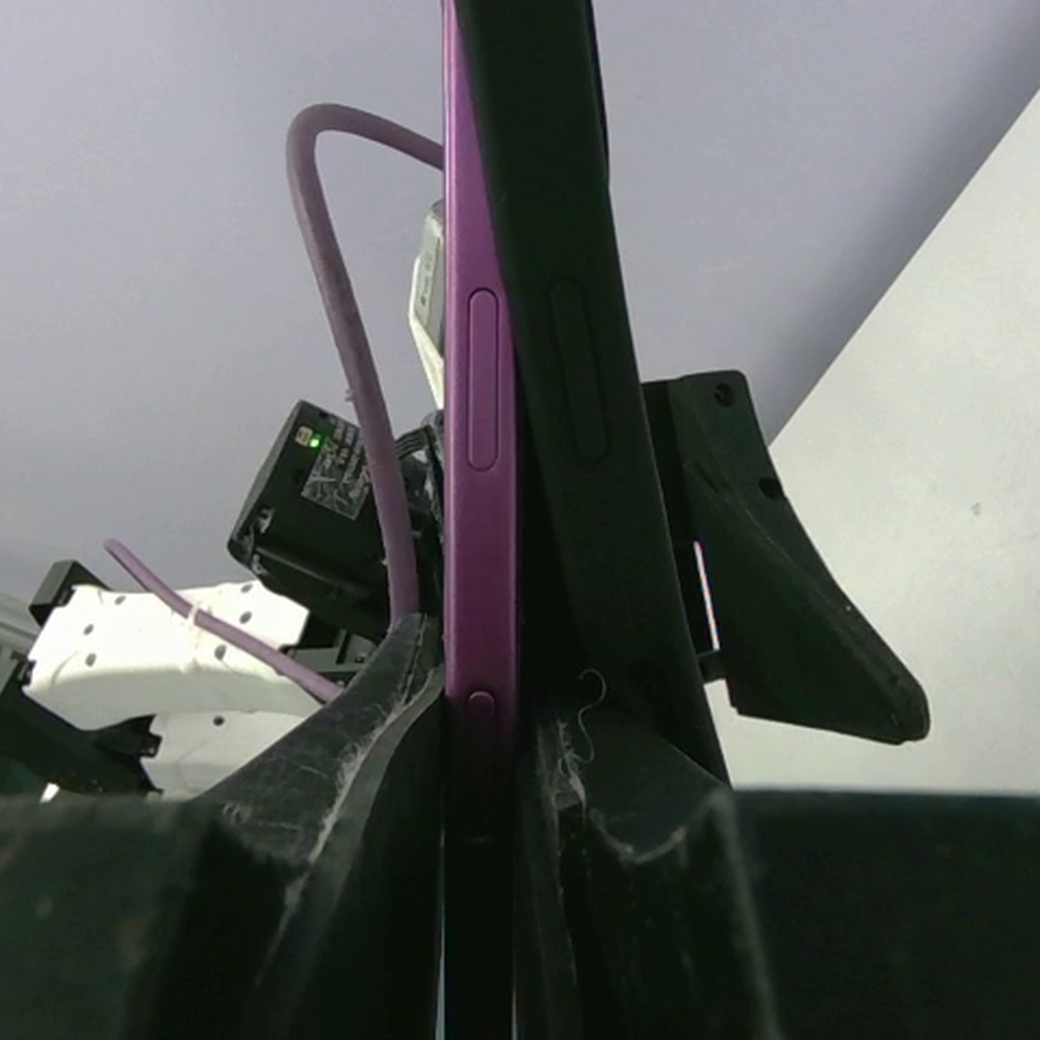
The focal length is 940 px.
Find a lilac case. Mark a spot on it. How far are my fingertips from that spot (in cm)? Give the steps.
Where the fingertips would meet: pixel (478, 634), depth: about 14.9 cm
Lilac case: pixel (482, 369), depth: about 9.9 cm
Forward = object depth - fingertip depth = 9.9 - 14.9 = -5.0 cm
Right of the fingertips: about 0.1 cm
Down from the fingertips: about -3.4 cm
Straight-line distance = sqrt(forward^2 + right^2 + down^2) = sqrt((-5.0)^2 + 0.1^2 + (-3.4)^2) = 6.0 cm
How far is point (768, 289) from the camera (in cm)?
70.9
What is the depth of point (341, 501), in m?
0.33
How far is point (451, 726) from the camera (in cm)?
10.2
